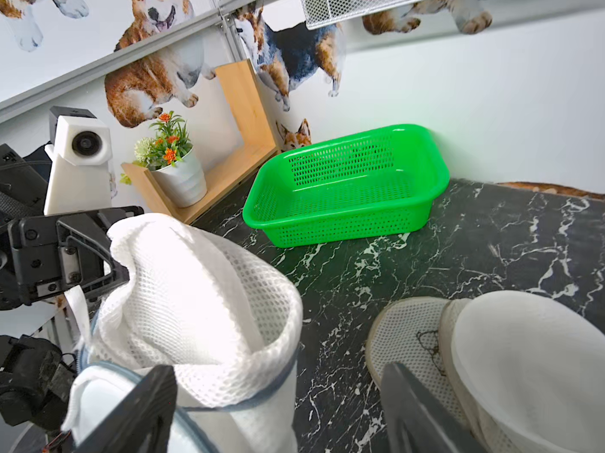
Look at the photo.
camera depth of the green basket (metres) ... 0.688
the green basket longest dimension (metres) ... 0.380
